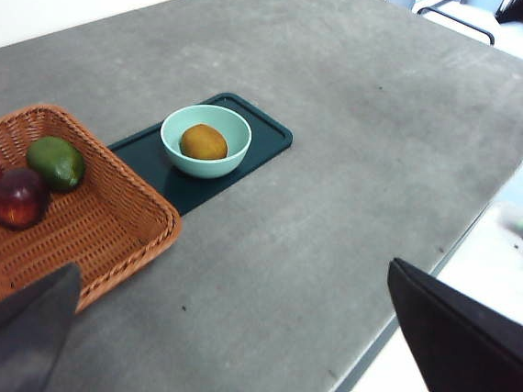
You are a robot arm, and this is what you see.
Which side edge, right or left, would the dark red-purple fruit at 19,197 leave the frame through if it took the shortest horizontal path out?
Left
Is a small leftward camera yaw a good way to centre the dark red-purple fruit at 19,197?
Yes
